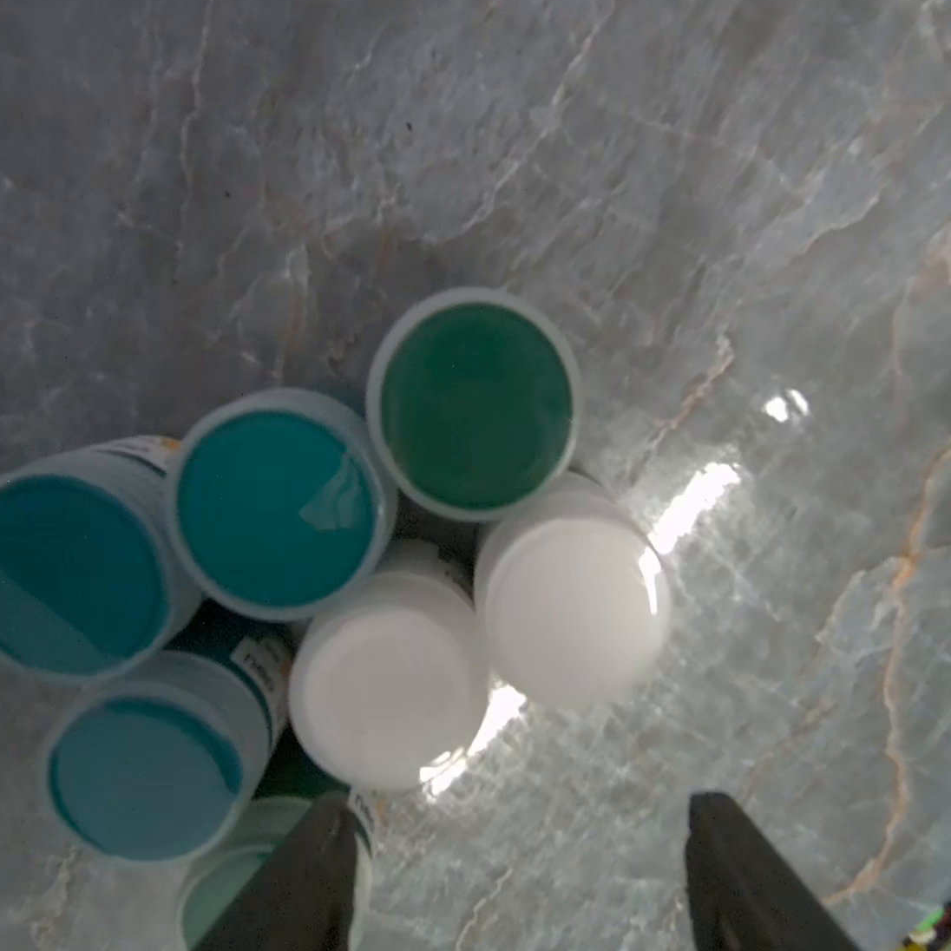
> Looking at this photo, what's the depth of the paint cans?
Looks like 8.8 cm.
> Does the paint cans measure less than 6.1 cm from side to side?
Yes.
> Hey, how wide's the green can?
I'd estimate 3.2 cm.
